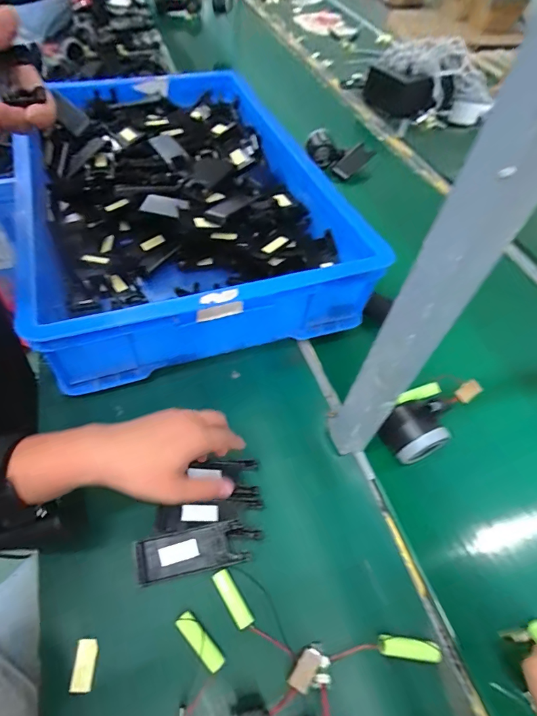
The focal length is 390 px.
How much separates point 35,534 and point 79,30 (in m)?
1.451

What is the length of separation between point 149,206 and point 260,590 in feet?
1.739

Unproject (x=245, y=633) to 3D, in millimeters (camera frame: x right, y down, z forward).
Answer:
(-21, 238, 329)

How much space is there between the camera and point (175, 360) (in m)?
0.493

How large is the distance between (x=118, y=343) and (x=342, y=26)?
5.419 ft

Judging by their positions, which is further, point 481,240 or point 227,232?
point 227,232

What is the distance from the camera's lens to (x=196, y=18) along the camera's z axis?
154.1cm

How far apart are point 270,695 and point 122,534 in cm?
18.6

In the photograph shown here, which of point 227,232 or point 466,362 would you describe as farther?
point 466,362

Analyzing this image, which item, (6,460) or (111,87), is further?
(111,87)

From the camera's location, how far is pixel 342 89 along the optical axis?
1150 mm

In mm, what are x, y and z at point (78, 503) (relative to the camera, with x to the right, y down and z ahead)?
(-183, 140, 356)

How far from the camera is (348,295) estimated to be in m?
0.512

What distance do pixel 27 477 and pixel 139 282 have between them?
361 millimetres

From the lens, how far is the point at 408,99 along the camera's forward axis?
100.6cm

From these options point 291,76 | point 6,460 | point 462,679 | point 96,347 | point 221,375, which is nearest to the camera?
point 6,460

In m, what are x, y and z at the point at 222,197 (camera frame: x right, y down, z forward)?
(-0.074, -0.248, 0.618)

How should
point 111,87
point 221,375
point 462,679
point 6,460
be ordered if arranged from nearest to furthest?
point 6,460
point 462,679
point 221,375
point 111,87

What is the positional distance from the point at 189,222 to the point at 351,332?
10.90 inches

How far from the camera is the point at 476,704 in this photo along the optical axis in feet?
1.109

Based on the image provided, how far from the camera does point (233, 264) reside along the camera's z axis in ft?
1.924

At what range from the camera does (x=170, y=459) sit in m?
0.310

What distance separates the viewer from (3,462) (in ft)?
0.939
